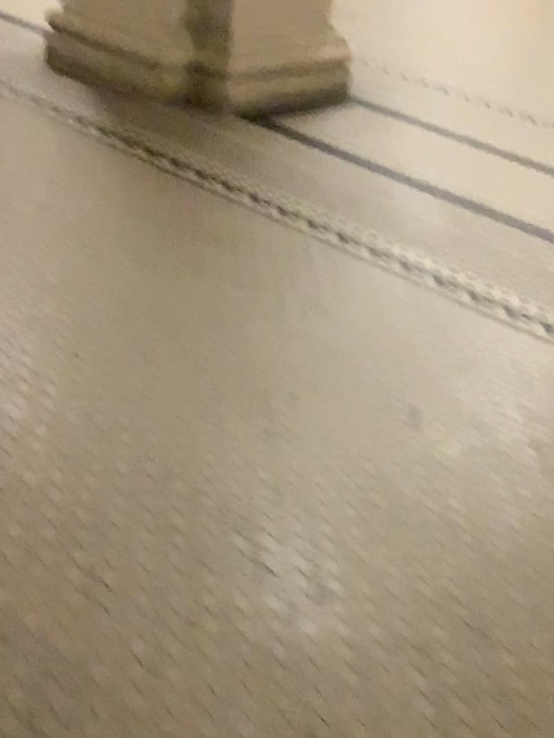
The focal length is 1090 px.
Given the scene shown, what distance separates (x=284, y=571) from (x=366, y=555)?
17 cm

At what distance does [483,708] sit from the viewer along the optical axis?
167 centimetres

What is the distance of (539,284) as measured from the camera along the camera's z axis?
3311 millimetres

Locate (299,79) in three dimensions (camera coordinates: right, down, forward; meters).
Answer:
(0.10, -1.25, 4.76)

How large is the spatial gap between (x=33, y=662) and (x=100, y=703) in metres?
0.13

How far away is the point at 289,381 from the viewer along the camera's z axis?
2507mm

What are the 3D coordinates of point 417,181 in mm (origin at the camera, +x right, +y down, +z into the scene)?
(524, -699, 4075)

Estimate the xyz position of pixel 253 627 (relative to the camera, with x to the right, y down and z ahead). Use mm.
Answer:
(-38, 419, 1764)

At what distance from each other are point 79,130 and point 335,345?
67.7 inches

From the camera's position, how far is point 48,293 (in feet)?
8.99

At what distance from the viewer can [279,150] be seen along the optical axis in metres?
4.18

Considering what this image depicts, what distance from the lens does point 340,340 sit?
8.96 feet

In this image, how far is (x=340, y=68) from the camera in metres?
5.00

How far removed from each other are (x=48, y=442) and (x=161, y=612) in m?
0.54

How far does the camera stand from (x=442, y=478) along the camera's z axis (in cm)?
224

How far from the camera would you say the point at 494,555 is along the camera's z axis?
202 centimetres
